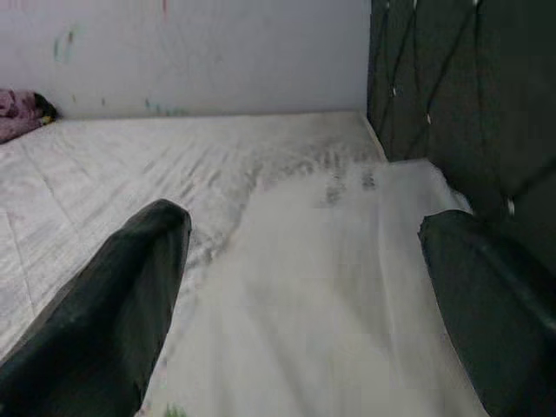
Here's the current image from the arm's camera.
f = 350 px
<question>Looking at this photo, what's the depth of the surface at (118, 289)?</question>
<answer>The camera is 6.0 centimetres from the surface at (118, 289).</answer>
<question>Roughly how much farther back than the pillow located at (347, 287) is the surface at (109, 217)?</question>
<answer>Roughly 45.9 centimetres.</answer>
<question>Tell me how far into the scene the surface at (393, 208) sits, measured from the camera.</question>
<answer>That's 37.4 centimetres.</answer>
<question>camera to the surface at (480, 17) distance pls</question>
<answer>The camera is 40.7 centimetres from the surface at (480, 17).</answer>
